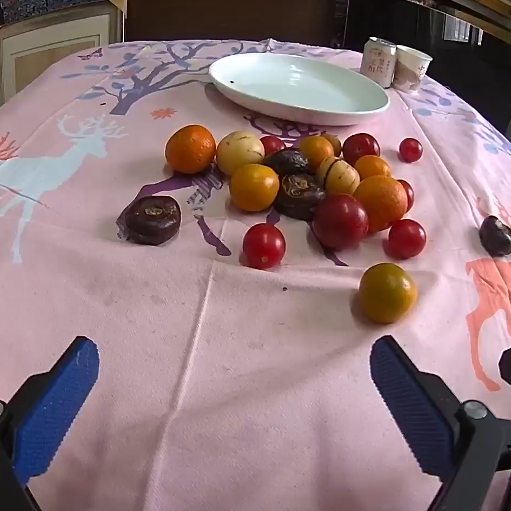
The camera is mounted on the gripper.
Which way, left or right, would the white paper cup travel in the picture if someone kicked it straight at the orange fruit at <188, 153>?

Left.

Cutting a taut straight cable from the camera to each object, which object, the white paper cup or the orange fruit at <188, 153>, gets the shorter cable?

The orange fruit.

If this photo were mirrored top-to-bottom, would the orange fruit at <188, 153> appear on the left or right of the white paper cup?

Left.

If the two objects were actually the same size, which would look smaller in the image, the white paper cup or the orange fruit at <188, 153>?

The white paper cup.

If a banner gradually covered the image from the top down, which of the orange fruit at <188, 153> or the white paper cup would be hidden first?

The white paper cup.

